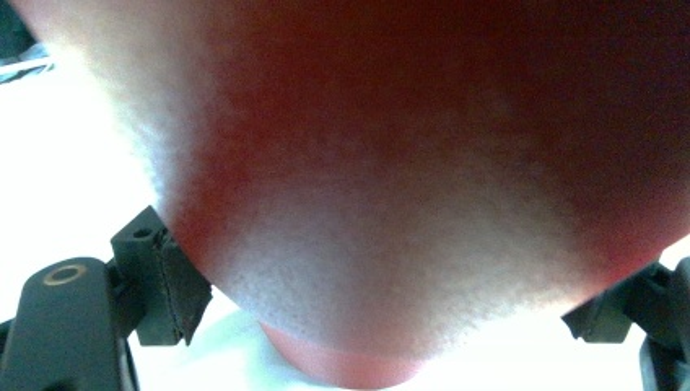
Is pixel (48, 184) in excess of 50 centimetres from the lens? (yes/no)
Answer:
no
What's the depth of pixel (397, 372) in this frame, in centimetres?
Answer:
~11 centimetres
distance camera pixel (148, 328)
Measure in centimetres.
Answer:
~8 centimetres
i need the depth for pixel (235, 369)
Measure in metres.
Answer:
~0.12 metres
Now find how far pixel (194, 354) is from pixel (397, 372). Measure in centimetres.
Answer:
~7 centimetres
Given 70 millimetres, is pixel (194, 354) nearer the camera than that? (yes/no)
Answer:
no
